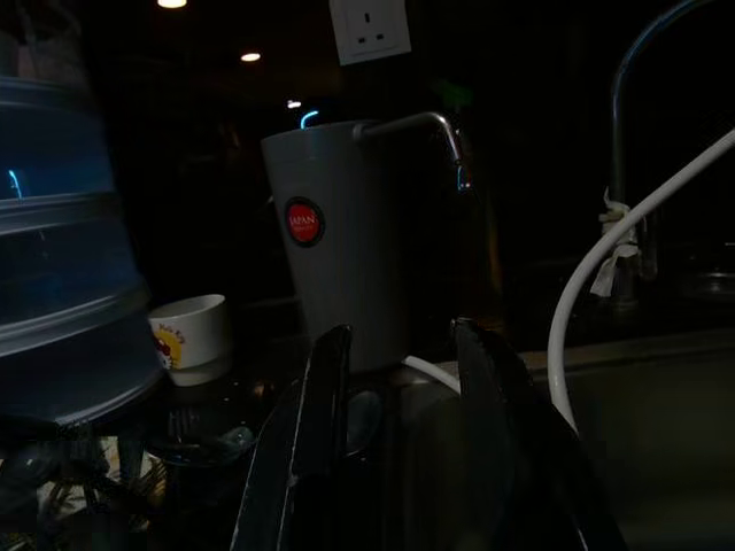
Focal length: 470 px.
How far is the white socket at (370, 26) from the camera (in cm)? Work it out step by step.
Actual size ~ 8.0 cm
Edge pixels: (334, 33), (407, 21)
Size in pixels = sqrt((407 - 334)**2 + (33 - 21)**2) = 74 px
Depth = focal length * actual size / size in pixels = 470 * 8.0 / 74 = 50.8 cm
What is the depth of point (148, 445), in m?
0.332
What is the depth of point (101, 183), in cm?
52.1
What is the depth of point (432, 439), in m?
0.431
